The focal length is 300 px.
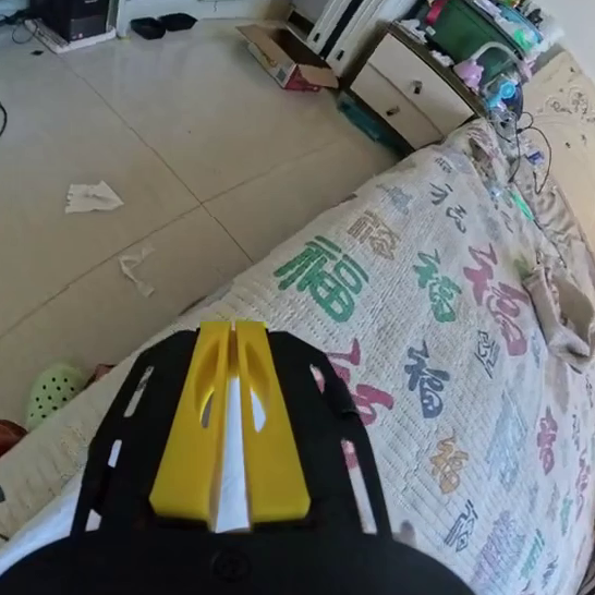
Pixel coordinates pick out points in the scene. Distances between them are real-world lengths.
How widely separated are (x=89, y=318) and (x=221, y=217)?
48.2cm

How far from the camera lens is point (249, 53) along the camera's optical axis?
1.368 metres

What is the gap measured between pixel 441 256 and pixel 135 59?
1453 mm

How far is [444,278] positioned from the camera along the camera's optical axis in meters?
0.473

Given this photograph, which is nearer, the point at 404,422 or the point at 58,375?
the point at 404,422

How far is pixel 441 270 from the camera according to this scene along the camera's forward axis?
18.83 inches

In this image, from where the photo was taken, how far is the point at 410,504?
293 mm

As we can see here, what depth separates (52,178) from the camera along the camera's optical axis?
0.668 m

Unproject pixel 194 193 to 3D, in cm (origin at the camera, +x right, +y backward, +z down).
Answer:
(-30.3, -87.4, -32.5)

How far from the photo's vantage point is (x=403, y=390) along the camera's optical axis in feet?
1.119

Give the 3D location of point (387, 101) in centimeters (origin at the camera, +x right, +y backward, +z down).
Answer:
(48.2, -135.5, -96.4)

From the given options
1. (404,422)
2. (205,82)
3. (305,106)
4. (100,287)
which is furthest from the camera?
(305,106)

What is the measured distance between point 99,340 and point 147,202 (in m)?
0.425

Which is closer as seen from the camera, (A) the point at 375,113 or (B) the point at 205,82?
(B) the point at 205,82

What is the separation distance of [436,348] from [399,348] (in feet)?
0.247

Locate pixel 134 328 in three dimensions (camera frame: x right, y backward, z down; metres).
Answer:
(-0.381, -0.646, 0.069)

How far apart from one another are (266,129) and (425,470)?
124.9cm

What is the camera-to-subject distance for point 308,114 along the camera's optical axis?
4.397ft

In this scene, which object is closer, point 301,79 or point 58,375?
point 58,375

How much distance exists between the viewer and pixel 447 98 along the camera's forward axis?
3.823 ft

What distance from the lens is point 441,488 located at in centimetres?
31.8

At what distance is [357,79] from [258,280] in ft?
5.118

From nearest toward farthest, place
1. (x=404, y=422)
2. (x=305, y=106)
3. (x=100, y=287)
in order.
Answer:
(x=404, y=422)
(x=100, y=287)
(x=305, y=106)
